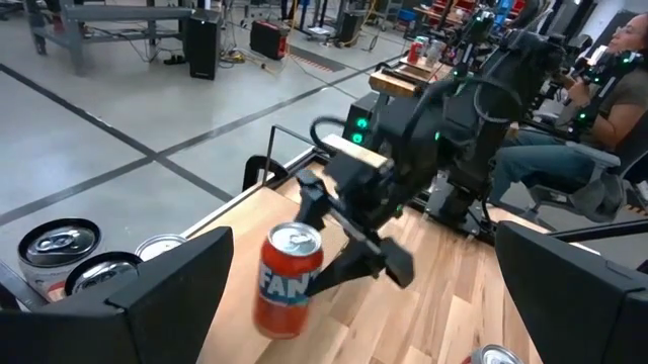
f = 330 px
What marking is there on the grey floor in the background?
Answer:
Dark crossing lines
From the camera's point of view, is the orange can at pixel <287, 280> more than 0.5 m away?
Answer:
no
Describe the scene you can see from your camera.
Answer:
A black robot arm is holding a red-orange drink can over a light wooden work surface, with more cans at the left and at the bottom edge of the view. Dark gripper fingers reach in from both sides of the picture. Behind the table is a workshop-like room with a grey floor, assorted equipment, and a person seated at the upper right.
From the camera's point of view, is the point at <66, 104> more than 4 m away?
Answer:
no
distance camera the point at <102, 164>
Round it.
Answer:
2.0 m
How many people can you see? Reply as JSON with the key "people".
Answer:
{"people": 1}
